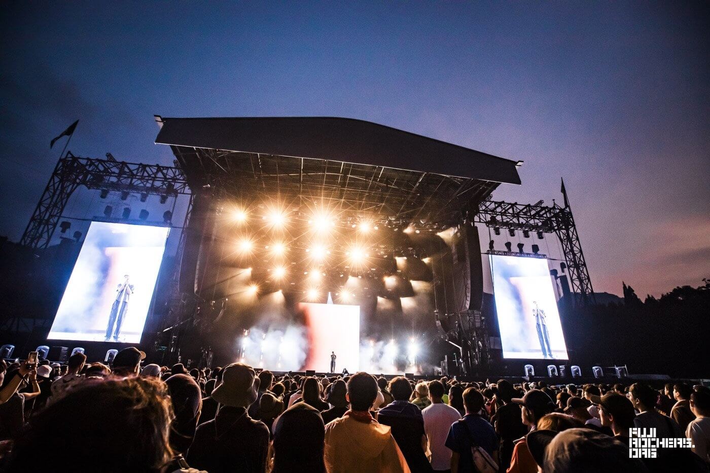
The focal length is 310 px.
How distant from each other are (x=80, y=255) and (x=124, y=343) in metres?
4.53

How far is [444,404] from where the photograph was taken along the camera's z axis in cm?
361

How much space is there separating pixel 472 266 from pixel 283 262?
10958mm

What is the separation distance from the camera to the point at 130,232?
1456 cm

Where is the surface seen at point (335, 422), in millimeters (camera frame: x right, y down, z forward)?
(-145, 1412, 2332)

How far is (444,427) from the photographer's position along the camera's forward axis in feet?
11.2

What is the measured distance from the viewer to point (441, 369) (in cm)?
1806

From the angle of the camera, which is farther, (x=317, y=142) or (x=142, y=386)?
(x=317, y=142)

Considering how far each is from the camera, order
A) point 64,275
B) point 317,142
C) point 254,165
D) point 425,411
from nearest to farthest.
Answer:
point 425,411 → point 317,142 → point 254,165 → point 64,275

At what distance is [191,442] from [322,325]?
18.6 metres

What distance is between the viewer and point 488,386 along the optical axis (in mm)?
6762

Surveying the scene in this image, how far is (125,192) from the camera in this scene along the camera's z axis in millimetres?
15922

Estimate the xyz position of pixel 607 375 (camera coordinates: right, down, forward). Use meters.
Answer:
(14.12, 7.79, 17.12)

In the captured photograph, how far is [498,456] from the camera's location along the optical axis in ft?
9.43

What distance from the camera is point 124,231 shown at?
14.5 meters

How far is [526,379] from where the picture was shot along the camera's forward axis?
14.7 metres

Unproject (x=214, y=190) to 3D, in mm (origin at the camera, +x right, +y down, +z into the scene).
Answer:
(-6297, -2042, 13719)

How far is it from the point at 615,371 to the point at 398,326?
12.4 meters

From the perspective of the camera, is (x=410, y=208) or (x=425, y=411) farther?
(x=410, y=208)

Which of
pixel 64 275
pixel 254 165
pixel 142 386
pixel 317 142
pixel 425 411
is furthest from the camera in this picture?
pixel 64 275

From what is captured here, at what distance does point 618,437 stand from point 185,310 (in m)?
15.1

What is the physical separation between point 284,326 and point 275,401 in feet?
58.3
